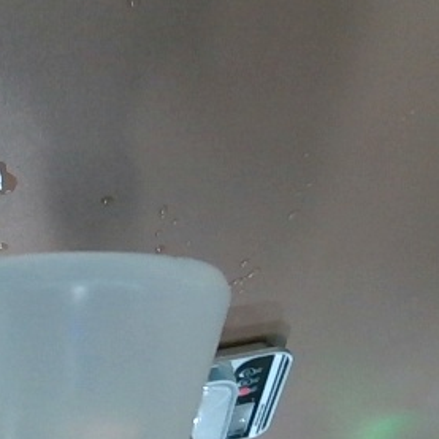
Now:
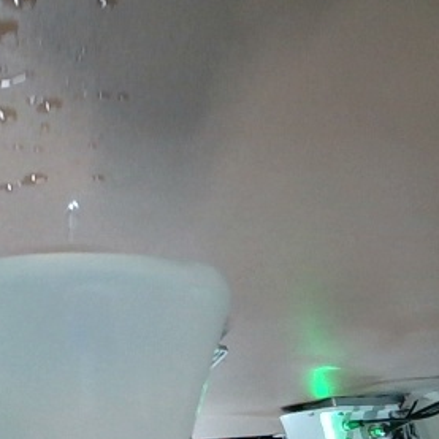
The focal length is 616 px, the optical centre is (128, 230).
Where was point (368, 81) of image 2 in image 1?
out of view
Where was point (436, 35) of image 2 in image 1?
out of view
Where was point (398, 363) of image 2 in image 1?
out of view
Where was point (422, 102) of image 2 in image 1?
out of view
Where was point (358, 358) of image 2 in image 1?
[433, 399]
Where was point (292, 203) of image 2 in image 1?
[332, 47]
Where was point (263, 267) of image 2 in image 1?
[314, 187]
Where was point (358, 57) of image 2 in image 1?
out of view
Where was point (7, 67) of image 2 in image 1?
out of view
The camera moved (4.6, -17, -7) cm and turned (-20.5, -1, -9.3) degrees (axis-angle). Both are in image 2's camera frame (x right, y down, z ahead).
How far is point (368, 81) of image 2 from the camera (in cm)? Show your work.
Match in image 1: out of view, so can't triangulate
Depth by eye ≈ 24.1 cm
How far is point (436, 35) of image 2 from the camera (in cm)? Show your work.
Match in image 1: out of view, so can't triangulate
Depth by eye ≈ 21.9 cm
